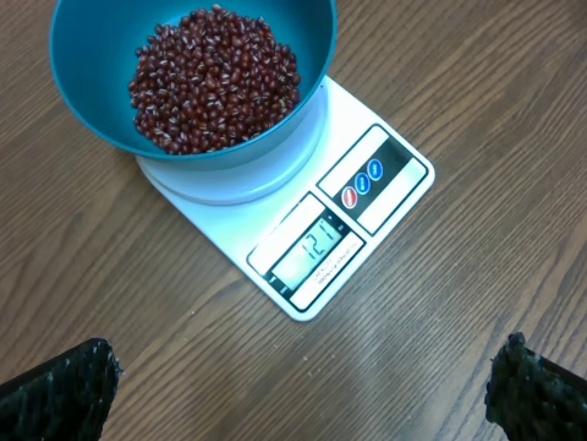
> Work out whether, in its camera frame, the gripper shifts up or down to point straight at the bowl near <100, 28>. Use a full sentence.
As shown by the wrist cam, the gripper reaches the bowl near <100, 28> in aim by moving up.
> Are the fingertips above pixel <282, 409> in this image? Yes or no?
Yes.
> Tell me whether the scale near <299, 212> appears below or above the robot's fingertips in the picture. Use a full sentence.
In the picture, the scale near <299, 212> is above the robot's fingertips.
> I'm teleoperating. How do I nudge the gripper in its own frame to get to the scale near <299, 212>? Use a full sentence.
In the end effector's frame, the offset from the fingertips to the scale near <299, 212> is 0.3 inches to the left, 1.8 inches down and 7.3 inches forward.
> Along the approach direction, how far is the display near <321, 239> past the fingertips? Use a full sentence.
Depth-wise, along the approach, the display near <321, 239> lies in front of the fingers by 6.9 inches.
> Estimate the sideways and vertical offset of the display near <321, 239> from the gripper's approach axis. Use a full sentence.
The in-plane displacement from the gripper axis to the display near <321, 239> amounts to 0.3 inches to the right and 2.4 inches down.
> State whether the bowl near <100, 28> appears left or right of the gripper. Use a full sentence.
With the gripper as reference, the bowl near <100, 28> sits to the left.
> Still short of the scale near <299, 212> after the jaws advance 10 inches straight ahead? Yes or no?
no
